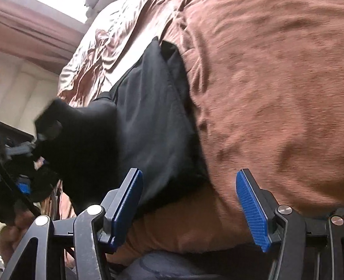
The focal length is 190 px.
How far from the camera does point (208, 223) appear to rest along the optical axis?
8.03 inches

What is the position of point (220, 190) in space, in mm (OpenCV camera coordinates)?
(51, 55, 201)

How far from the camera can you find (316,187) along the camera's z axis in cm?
13.4

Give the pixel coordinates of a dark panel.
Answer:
(157, 125)

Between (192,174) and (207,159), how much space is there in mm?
27

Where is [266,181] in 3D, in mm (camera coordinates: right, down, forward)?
(86, 40, 165)

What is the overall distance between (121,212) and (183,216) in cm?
17.1

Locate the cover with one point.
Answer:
[301, 68]

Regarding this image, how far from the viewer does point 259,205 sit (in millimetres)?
76

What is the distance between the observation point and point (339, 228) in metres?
0.049

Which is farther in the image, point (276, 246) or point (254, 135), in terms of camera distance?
point (254, 135)

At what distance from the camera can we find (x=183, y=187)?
0.740 ft

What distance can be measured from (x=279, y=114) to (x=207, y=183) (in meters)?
0.108

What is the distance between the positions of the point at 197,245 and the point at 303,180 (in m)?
0.138

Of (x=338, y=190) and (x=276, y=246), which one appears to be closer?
(x=276, y=246)

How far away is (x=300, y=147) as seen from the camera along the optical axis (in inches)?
5.93

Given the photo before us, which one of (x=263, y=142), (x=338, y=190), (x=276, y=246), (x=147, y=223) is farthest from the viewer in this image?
(x=147, y=223)

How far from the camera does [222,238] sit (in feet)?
0.625

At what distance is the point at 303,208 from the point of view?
5.55 inches
